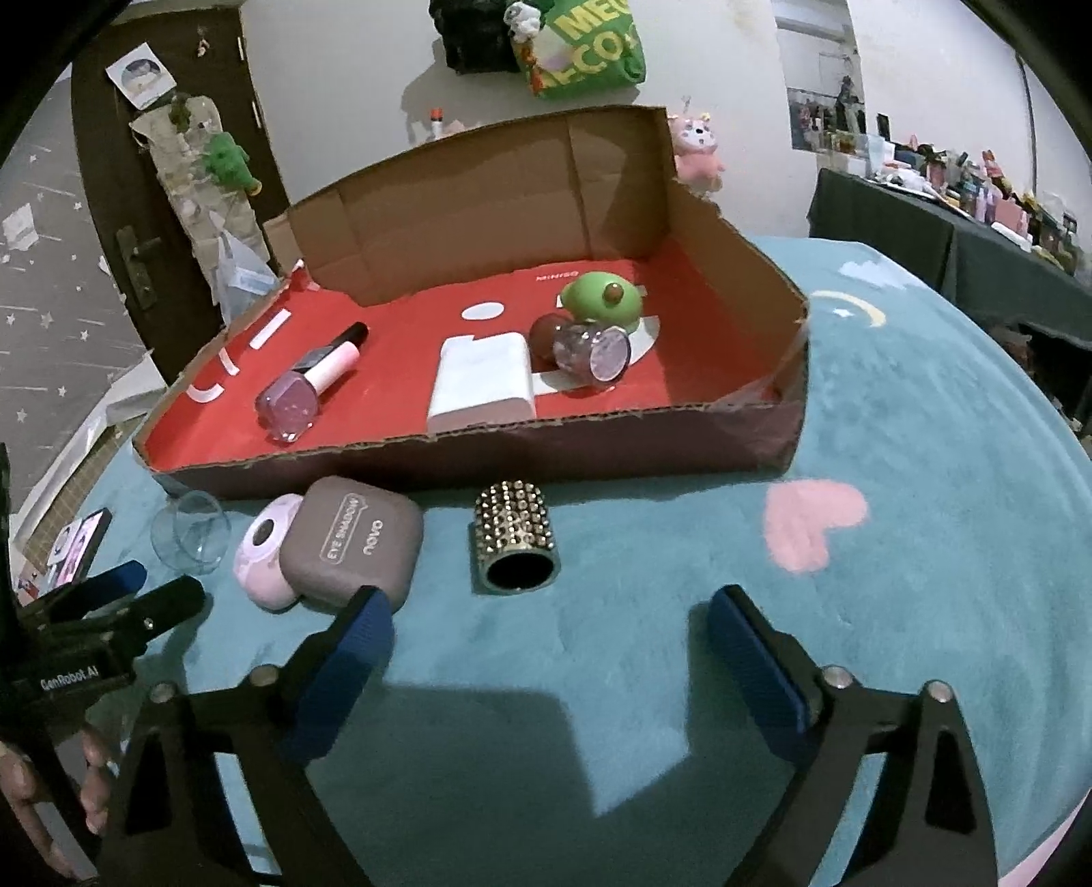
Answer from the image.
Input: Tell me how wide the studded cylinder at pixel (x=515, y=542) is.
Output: 2.6 centimetres
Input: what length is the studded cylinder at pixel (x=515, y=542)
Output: 3.7 centimetres
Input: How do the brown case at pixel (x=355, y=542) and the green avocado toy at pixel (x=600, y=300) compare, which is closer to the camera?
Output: The brown case
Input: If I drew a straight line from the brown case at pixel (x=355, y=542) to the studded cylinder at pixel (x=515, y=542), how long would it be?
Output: 5.8 centimetres
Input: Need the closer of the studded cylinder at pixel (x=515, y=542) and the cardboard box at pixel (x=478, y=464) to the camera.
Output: The studded cylinder
